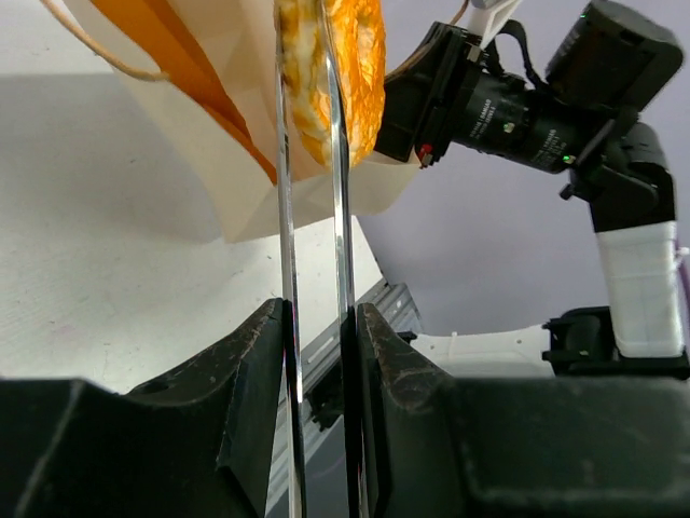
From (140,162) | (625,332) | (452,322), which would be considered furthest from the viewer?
(452,322)

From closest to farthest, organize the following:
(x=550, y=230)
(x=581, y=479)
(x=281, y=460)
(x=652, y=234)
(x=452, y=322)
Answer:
(x=581, y=479) → (x=281, y=460) → (x=652, y=234) → (x=550, y=230) → (x=452, y=322)

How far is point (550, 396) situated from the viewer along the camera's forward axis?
0.03m

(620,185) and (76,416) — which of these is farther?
(620,185)

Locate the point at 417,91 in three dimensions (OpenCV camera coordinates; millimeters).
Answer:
(60, -128, 315)

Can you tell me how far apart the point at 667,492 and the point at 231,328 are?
1.889 ft

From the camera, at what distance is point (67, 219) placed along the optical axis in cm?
45.0

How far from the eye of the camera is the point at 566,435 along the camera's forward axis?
0.03m

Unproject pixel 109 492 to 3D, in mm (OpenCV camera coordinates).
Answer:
(-16, 16, 30)

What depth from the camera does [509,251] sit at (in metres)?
0.81

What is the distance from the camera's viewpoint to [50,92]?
1.537ft

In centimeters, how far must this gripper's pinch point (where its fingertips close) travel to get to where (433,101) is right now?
22.7

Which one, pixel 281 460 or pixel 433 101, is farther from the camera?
pixel 433 101

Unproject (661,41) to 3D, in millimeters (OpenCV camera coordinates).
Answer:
(206, -141, 266)

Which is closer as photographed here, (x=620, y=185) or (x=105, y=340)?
(x=620, y=185)

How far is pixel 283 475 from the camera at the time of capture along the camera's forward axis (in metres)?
0.07

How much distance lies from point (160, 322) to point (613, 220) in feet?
1.57

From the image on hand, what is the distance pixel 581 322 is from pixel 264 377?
527mm

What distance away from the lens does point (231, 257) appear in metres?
0.61

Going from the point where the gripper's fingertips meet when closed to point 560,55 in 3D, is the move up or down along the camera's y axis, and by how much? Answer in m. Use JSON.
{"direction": "up", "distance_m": 0.162}

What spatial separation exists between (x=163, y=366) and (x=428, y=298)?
0.61 meters

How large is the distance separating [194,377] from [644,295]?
0.45 metres

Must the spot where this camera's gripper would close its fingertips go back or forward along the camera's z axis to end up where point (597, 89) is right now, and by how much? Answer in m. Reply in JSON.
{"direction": "forward", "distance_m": 0.141}

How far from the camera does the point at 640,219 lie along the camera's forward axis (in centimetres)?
34.3

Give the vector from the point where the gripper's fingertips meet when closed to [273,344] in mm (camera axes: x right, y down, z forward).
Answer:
(-10, 3, -48)

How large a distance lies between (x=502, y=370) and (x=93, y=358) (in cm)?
47.8

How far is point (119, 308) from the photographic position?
0.47 metres
